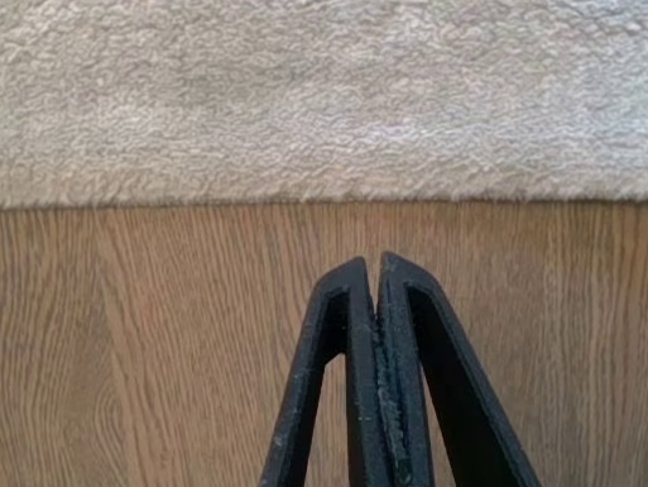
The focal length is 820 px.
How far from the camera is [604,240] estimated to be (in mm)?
463

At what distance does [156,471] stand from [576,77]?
33.8cm

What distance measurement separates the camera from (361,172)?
441 millimetres

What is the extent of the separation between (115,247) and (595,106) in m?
0.267

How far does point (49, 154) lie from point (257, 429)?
20.3 cm

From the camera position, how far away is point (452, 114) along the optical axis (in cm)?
43.1

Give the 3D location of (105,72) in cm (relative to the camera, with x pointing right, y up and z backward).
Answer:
(-11.1, 8.6, -42.5)

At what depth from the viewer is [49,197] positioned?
44.6 centimetres

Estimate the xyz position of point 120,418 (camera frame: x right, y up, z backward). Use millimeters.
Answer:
(-127, -109, -500)

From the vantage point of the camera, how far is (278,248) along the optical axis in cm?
46.4

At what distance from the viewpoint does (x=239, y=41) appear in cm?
42.0

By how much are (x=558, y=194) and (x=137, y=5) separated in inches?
9.24

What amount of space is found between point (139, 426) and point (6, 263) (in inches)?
5.00

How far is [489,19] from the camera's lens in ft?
1.371

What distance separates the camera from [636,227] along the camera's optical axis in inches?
18.14

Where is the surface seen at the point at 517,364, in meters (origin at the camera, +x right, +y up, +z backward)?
(0.115, -0.073, -0.487)

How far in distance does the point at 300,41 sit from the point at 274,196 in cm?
8.1

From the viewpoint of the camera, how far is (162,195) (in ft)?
1.462
